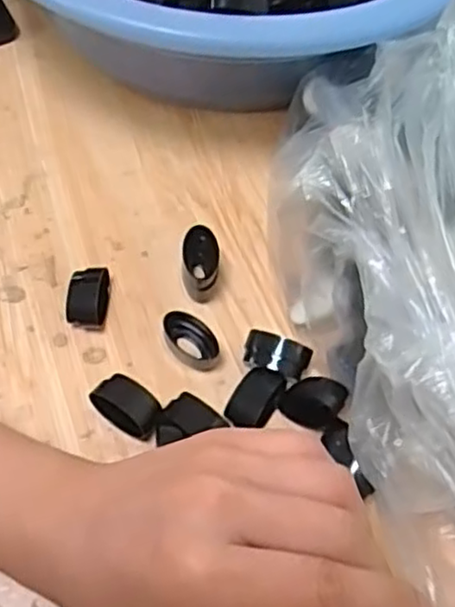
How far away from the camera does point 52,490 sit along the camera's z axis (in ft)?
0.846

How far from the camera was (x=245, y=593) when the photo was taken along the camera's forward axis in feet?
0.683

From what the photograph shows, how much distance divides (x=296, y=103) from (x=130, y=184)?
114 millimetres

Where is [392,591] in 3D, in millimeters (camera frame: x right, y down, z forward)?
(51, 89, 225)

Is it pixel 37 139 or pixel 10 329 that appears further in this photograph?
pixel 37 139

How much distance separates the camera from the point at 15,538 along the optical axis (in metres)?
0.253

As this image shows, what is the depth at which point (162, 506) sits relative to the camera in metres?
0.225

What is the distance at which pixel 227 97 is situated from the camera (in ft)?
1.443

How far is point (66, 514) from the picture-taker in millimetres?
248

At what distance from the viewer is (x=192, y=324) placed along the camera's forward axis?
0.367 metres

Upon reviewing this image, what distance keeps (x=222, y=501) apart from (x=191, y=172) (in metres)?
0.264

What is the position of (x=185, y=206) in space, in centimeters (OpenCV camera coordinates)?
(-2.6, -6.0, 42.2)

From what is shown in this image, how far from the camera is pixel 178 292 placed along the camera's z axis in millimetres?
387

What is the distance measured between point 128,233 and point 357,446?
0.634ft

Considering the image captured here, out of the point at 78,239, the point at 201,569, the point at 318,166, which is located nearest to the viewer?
the point at 201,569

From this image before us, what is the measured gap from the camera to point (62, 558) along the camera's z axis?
0.244 metres

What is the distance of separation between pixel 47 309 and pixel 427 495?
213mm

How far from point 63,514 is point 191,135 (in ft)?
0.914

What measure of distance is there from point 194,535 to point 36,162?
0.936ft

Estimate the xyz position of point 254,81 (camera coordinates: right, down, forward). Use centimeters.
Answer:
(1.6, -13.5, 41.4)

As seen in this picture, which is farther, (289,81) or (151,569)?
(289,81)

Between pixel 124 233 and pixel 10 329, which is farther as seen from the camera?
pixel 124 233

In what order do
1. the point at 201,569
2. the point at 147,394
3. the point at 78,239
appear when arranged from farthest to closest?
1. the point at 78,239
2. the point at 147,394
3. the point at 201,569
